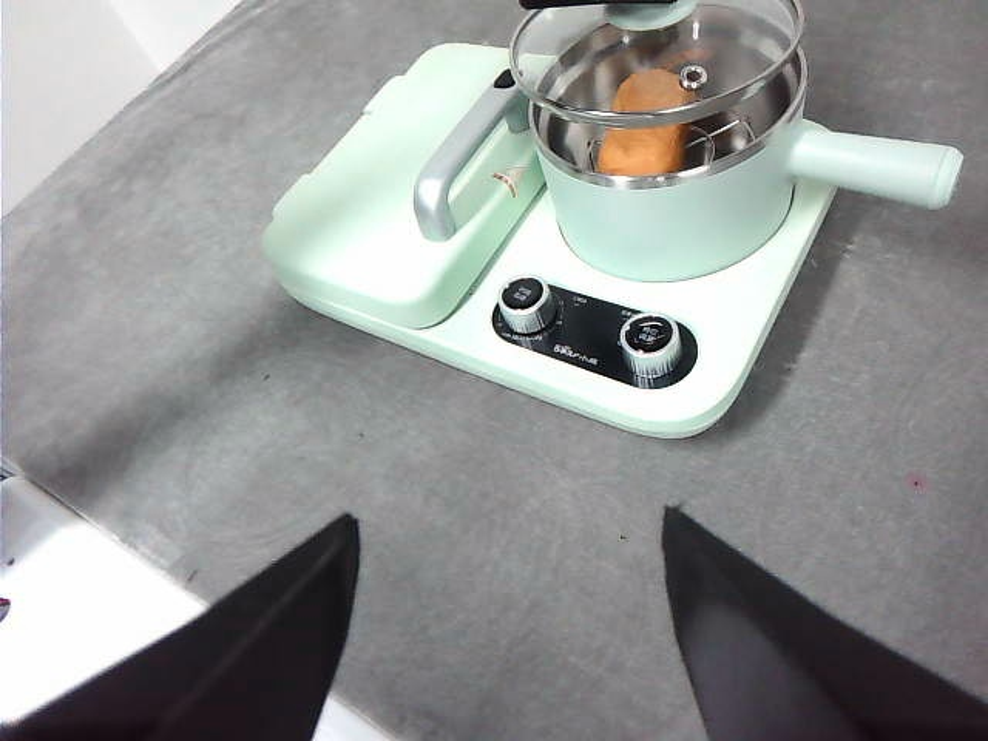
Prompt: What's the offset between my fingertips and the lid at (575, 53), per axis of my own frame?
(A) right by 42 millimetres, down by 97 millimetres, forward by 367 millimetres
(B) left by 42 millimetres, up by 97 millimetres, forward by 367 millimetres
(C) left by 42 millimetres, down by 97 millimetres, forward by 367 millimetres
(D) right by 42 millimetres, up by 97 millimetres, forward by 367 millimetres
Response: (D) right by 42 millimetres, up by 97 millimetres, forward by 367 millimetres

